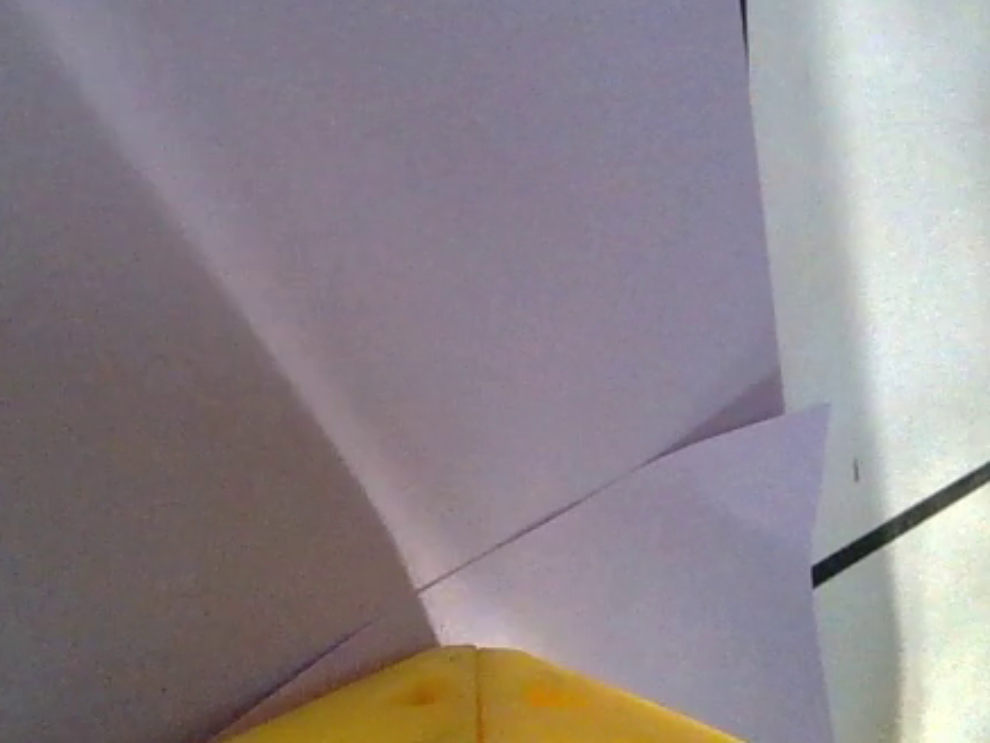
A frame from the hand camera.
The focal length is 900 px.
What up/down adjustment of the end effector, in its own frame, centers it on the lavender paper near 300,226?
Move 49 millimetres up.
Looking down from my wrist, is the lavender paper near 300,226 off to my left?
Yes.
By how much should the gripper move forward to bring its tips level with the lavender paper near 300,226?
6 millimetres more.
